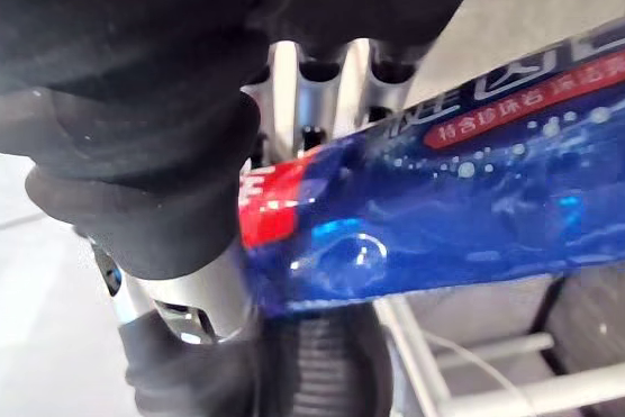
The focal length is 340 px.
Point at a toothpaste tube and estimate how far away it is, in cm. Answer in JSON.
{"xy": [514, 175], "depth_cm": 7.9}
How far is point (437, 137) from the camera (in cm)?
9.1
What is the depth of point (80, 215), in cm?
6.2
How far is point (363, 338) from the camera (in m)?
0.13
